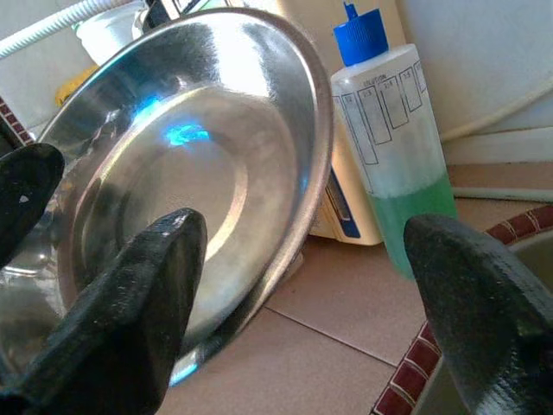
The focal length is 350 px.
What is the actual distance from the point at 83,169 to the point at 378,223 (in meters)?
0.210

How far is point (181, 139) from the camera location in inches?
7.04

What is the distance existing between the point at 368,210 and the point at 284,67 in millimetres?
180

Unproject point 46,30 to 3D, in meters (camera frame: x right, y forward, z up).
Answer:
(-0.228, 0.343, 0.170)

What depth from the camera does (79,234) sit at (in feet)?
0.597

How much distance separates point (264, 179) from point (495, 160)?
330 millimetres

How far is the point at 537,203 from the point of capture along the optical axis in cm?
29.4

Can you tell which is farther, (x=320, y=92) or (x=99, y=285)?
(x=320, y=92)

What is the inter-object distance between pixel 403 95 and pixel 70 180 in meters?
0.200

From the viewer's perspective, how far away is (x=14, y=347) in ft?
0.484

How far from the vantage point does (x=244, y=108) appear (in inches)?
6.25

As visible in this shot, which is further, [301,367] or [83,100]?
[301,367]

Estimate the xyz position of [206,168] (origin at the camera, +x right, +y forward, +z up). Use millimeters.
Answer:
(-33, 164, 16)

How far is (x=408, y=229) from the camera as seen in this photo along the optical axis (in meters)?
0.098

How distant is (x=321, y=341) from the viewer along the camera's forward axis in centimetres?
26.7

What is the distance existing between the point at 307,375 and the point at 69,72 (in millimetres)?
691

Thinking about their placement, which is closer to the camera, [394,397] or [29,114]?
[394,397]

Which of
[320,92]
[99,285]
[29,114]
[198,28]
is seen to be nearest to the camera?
[99,285]

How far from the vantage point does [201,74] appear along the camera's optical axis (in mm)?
173

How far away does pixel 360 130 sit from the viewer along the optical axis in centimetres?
23.0

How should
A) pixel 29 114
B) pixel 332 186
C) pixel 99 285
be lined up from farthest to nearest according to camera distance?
pixel 29 114
pixel 332 186
pixel 99 285

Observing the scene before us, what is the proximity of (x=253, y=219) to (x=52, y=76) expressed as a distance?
27.15 inches

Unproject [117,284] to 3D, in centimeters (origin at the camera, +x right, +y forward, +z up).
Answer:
(-2.9, 6.3, -1.5)
